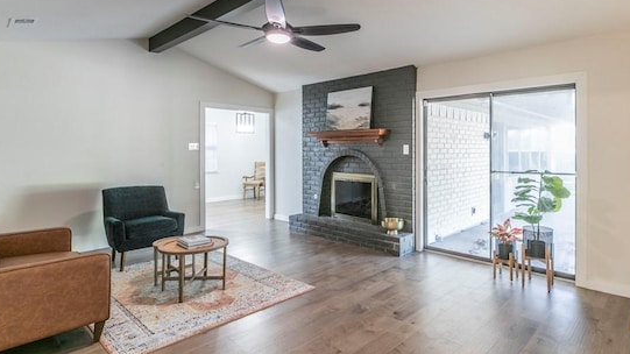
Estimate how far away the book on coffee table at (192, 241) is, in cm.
340.8
